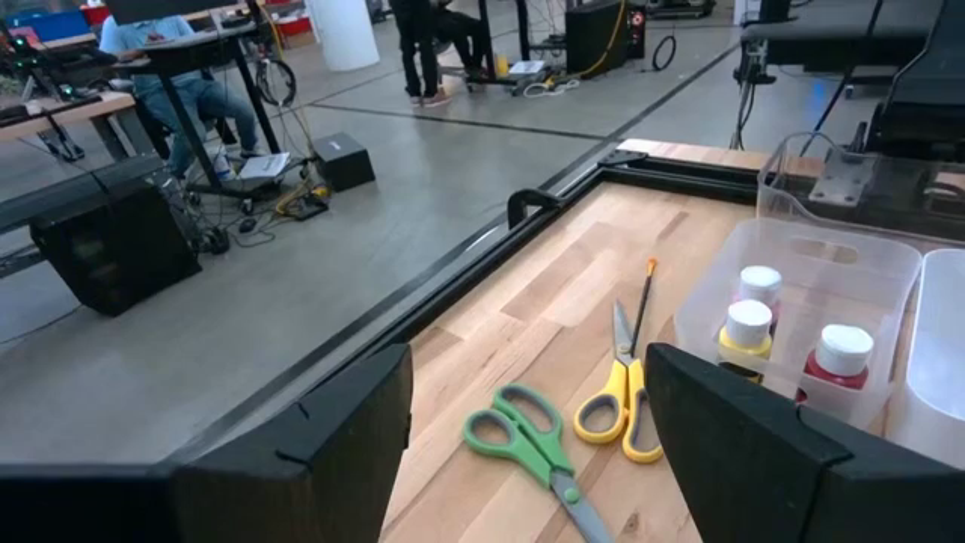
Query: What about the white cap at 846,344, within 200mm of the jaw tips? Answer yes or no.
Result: No.
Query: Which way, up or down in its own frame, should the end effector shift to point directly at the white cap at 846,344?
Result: Down.
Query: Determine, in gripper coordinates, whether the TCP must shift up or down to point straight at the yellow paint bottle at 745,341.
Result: Down.
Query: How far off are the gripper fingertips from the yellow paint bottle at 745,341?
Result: Around 285mm.
